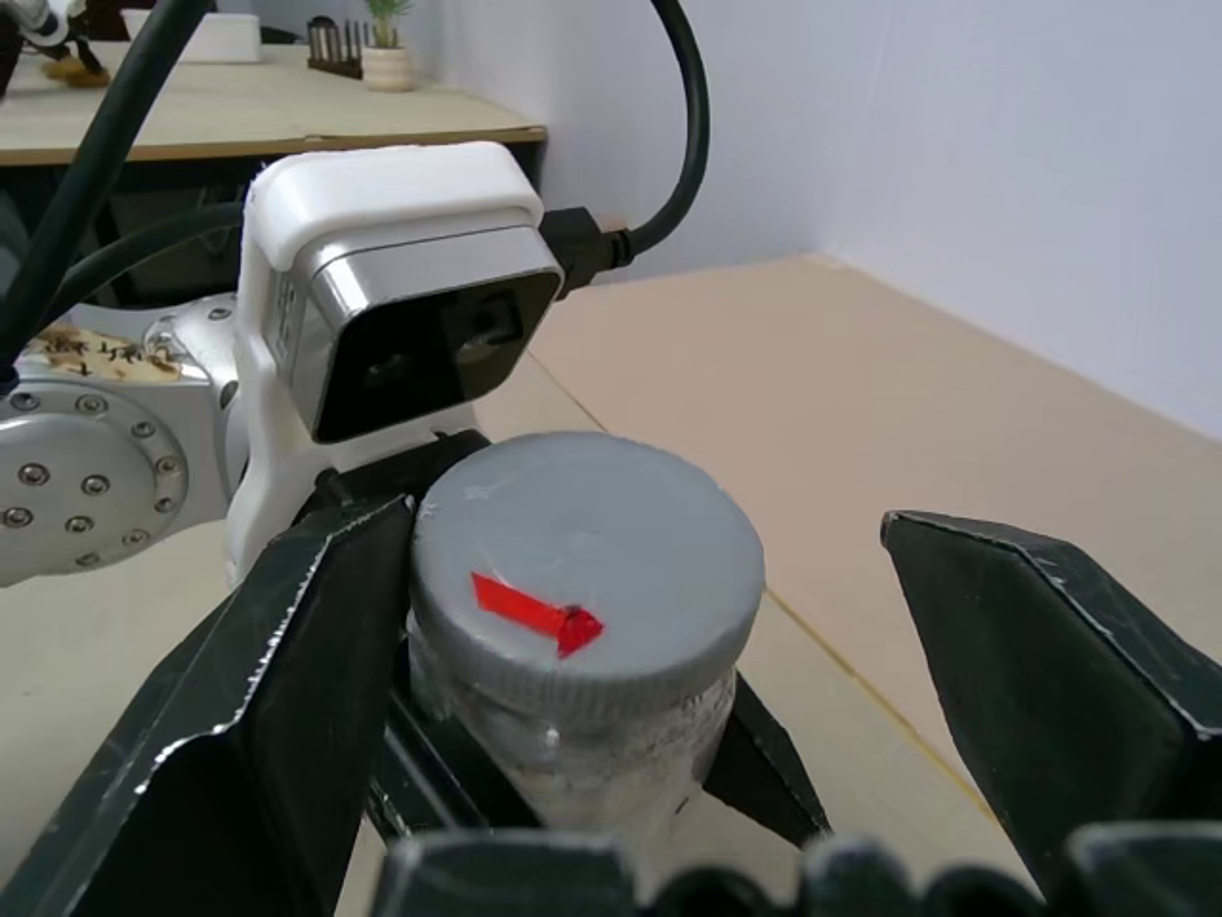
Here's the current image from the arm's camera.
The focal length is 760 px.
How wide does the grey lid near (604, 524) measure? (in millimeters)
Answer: 45
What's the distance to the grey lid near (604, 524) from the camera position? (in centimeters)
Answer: 10
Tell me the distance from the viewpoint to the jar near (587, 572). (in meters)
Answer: 0.10
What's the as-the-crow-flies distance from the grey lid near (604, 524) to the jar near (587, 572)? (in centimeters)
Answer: 1
